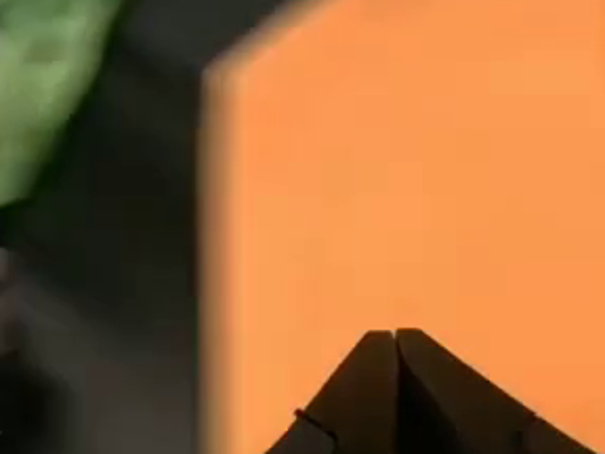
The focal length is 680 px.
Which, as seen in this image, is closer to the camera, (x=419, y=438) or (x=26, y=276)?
(x=419, y=438)

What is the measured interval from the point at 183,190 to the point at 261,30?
0.077 meters

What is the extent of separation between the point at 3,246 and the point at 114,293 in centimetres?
13.7

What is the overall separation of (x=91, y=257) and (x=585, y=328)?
0.792 feet

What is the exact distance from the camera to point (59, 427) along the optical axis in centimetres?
30.2

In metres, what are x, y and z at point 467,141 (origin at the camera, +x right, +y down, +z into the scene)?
(0.049, -0.025, 0.201)

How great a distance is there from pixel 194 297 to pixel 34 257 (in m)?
0.150

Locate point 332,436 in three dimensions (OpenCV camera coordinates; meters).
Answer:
(0.003, 0.021, 0.068)

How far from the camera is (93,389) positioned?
294 millimetres

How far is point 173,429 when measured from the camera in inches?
9.85

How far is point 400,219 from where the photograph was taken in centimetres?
20.9

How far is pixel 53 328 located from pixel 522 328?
0.242 m

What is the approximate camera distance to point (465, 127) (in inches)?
8.03

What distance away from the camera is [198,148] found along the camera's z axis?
0.987 feet

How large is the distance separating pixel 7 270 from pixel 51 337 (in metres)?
0.081

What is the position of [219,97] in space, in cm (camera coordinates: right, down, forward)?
(-3.6, -5.6, 29.9)

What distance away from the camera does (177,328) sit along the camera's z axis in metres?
0.268

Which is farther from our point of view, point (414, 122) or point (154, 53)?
point (154, 53)

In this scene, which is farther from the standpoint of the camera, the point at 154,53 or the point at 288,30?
the point at 154,53

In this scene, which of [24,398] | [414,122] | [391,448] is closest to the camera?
[391,448]

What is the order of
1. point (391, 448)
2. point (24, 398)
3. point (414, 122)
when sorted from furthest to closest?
point (24, 398) → point (414, 122) → point (391, 448)

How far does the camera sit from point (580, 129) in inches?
7.03

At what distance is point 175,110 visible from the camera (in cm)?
32.6
